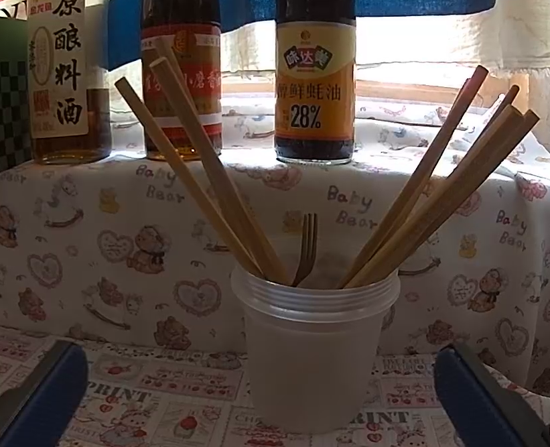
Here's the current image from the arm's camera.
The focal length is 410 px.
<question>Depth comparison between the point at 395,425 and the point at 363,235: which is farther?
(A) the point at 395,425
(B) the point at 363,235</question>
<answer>B</answer>
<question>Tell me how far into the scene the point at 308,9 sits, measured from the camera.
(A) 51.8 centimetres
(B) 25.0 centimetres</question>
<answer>B</answer>
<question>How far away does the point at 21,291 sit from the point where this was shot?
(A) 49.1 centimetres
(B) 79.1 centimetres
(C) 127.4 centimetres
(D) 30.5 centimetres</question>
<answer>D</answer>
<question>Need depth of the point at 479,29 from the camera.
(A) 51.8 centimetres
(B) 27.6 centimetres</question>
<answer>B</answer>
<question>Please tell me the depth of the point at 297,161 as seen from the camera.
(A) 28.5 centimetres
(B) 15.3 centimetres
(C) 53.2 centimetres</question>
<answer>A</answer>
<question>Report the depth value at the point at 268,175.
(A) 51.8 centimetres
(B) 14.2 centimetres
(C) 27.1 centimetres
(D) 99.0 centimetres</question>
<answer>C</answer>
